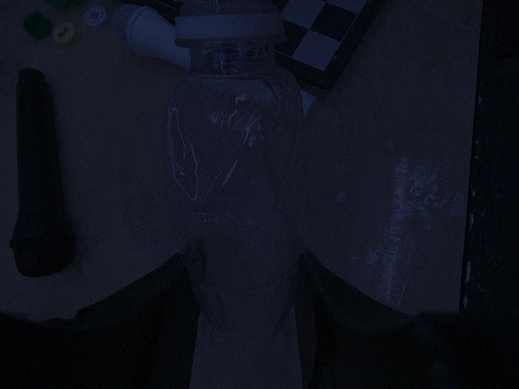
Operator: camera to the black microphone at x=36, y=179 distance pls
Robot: 308 mm
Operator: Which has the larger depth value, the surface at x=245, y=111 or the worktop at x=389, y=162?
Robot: the worktop at x=389, y=162
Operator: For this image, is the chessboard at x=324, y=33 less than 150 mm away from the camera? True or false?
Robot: false
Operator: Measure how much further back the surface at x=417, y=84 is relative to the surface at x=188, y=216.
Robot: 215 mm
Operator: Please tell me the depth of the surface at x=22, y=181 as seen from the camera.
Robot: 307 mm
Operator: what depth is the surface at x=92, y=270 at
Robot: 311 mm
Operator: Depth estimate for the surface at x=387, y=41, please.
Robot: 320 mm
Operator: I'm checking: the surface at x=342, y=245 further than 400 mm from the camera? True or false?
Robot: false
